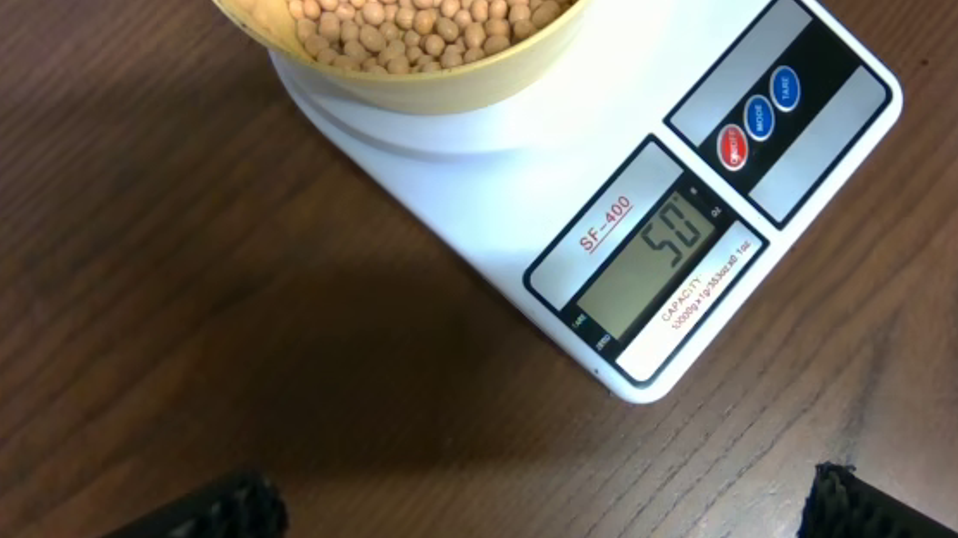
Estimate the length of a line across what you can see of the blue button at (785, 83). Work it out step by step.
Actual size ≈ 1.6 cm
Edges: (785, 66), (785, 111)
Apparent size = 111 − 66 = 45 px
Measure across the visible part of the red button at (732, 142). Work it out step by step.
Actual size ≈ 1.5 cm
Edges: (732, 125), (732, 169)
Apparent size = 169 − 125 = 44 px
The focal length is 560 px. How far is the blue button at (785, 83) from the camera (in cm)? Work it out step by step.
Distance = focal length × actual size ÷ apparent size = 560 × 1.6 ÷ 45 = 19.9 cm
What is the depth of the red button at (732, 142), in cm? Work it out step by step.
Distance = focal length × actual size ÷ apparent size = 560 × 1.5 ÷ 44 = 19.1 cm
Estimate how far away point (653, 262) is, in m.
0.181
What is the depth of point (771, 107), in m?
0.191
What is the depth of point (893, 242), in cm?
19.6
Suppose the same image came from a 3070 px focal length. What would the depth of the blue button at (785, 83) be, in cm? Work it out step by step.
Distance = focal length × actual size ÷ apparent size = 3070 × 1.6 ÷ 45 = 109.2 cm
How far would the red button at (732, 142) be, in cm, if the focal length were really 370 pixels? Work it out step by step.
Distance = focal length × actual size ÷ apparent size = 370 × 1.5 ÷ 44 = 12.6 cm
